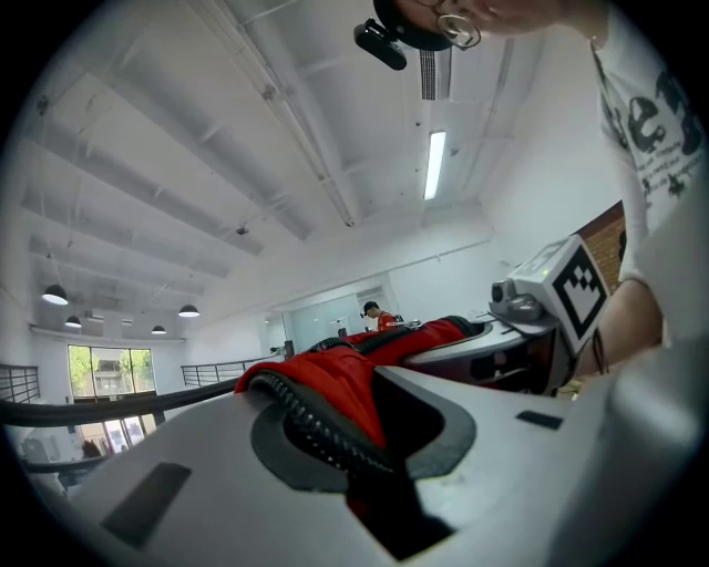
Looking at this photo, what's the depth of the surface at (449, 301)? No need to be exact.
About 3.28 m

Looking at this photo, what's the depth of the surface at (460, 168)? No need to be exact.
About 2.48 m

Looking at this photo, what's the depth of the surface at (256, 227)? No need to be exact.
About 3.29 m

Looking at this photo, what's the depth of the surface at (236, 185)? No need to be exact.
About 2.02 m

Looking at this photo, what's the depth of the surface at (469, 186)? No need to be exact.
About 2.89 m

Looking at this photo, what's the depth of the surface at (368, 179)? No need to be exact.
About 2.75 m

